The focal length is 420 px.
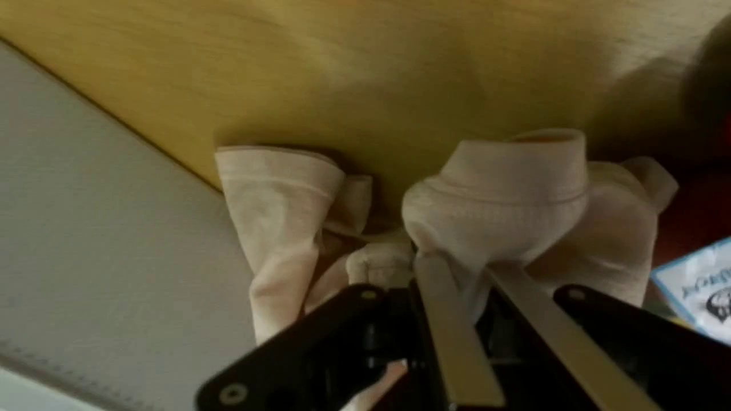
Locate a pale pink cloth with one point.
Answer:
(502, 182)

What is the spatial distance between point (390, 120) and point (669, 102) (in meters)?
0.13

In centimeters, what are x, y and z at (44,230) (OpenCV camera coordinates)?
(-18.2, 1.3, 23.6)

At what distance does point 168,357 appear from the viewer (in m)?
0.25

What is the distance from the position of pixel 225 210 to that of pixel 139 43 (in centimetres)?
12.4

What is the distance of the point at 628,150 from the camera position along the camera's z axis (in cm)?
20.2

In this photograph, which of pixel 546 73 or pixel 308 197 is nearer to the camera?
pixel 546 73

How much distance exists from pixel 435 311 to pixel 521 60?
13.2 centimetres

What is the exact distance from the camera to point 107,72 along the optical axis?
0.26 m

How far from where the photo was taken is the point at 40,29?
247mm

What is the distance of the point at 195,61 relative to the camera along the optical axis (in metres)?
0.23

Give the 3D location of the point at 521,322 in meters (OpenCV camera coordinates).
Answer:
(0.036, 0.027, 0.098)

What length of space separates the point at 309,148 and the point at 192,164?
0.329 ft

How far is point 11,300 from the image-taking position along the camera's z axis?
8.43 inches

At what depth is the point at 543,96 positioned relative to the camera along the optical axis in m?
0.19

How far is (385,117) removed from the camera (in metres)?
0.23

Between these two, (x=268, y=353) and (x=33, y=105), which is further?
(x=33, y=105)

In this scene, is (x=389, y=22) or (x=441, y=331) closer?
(x=441, y=331)
